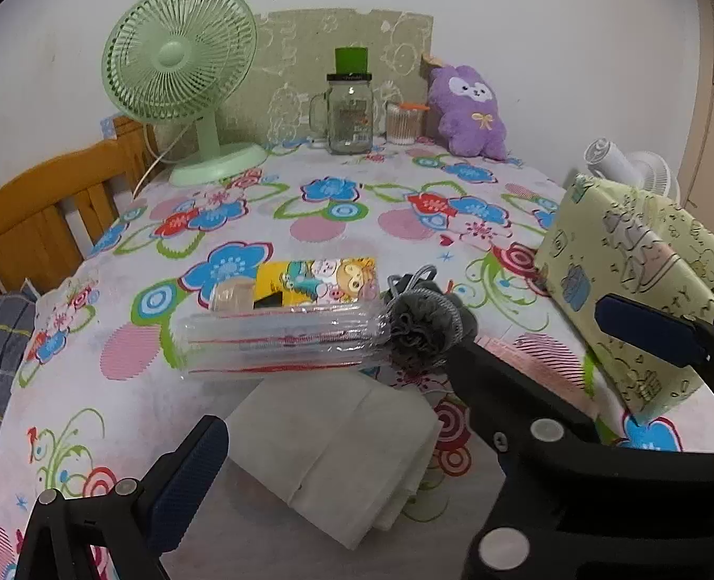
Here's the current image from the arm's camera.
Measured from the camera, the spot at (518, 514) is 37 mm away.
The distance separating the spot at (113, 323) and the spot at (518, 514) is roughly 288 mm.
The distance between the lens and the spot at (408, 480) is 118 mm.
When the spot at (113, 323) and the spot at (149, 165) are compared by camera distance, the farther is the spot at (149, 165).
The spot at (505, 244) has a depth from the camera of 293 mm.
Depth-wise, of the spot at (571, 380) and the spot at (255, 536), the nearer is the spot at (255, 536).
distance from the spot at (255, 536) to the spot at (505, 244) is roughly 307 mm
